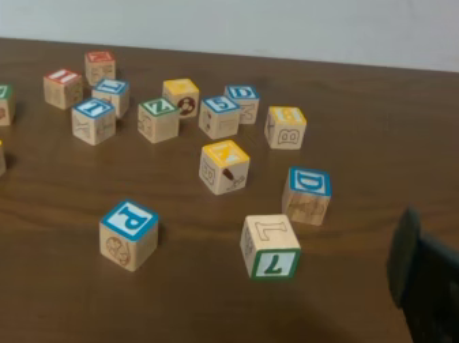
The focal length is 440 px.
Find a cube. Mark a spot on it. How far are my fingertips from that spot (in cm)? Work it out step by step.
Where the fingertips would meet: at (163, 280), depth ≈ 9.5 cm
Cube: at (131, 222), depth ≈ 29.3 cm
Ahead = object depth − fingertip depth = 29.3 − 9.5 = 19.8 cm
Right of the fingertips ≈ -2.2 cm
Down from the fingertips ≈ 3.5 cm
Distance = √(ahead² + right² + down²) = √(19.8² + (-2.2)² + 3.5²) = 20.2 cm
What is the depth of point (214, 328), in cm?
26.6
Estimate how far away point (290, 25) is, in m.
0.597
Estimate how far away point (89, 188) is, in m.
0.366
